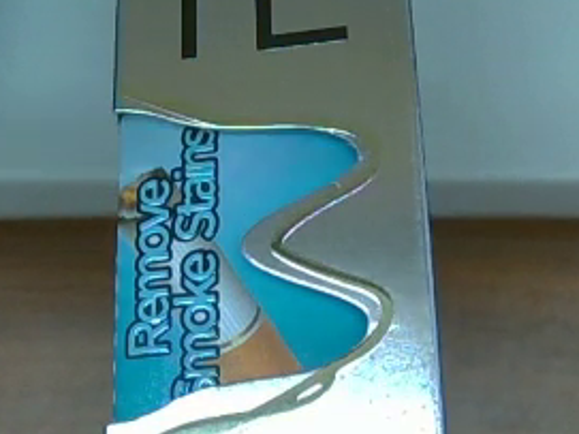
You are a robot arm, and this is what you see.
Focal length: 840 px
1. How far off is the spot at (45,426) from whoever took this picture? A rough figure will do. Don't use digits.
Twenty centimetres.
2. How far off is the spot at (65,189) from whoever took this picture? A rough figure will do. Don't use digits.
Twenty centimetres.
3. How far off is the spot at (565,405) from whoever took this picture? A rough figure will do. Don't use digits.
Twenty centimetres.
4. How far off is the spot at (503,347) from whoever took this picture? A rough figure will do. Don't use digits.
Twenty centimetres.
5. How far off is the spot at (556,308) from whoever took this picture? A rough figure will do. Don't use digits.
Twenty centimetres.
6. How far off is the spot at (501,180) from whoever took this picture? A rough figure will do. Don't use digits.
Nineteen centimetres.
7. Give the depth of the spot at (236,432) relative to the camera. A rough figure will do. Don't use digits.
Eleven centimetres.
